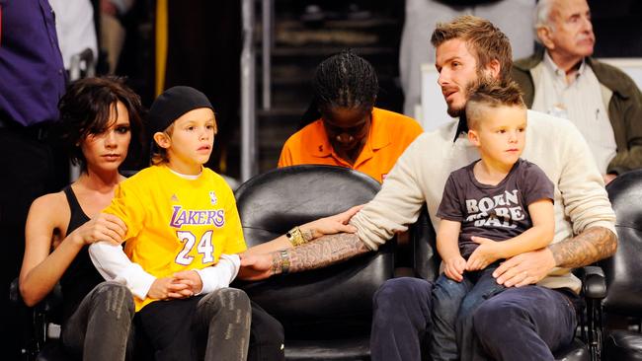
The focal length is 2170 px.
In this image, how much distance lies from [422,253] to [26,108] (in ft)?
6.30

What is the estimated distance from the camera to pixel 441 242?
6.82 meters

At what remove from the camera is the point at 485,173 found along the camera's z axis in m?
6.86

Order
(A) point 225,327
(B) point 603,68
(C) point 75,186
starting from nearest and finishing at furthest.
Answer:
1. (A) point 225,327
2. (C) point 75,186
3. (B) point 603,68

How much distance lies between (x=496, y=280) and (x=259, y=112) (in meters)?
7.24

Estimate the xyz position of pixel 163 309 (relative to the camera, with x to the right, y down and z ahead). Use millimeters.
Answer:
(-474, 388, 6535)

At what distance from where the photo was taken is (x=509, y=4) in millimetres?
11586

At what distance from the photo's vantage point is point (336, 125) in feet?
27.2

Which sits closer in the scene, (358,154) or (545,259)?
(545,259)

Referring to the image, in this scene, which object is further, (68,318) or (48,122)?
(48,122)

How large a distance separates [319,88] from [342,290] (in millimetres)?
1114

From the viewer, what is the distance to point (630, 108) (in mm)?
10242

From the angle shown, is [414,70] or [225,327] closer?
[225,327]

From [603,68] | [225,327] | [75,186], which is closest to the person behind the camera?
[225,327]

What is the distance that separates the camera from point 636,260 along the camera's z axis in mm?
7437

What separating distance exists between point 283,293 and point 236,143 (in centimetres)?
649

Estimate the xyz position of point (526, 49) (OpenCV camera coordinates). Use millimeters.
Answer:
(1094, -695, 11547)

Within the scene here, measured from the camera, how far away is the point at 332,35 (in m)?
14.5

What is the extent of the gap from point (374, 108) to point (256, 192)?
1.51 m

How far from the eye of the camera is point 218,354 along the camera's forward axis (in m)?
6.11

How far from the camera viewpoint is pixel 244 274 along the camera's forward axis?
23.6ft

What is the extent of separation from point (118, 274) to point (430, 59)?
519cm

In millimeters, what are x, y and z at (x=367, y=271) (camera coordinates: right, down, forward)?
(159, 309, 7355)
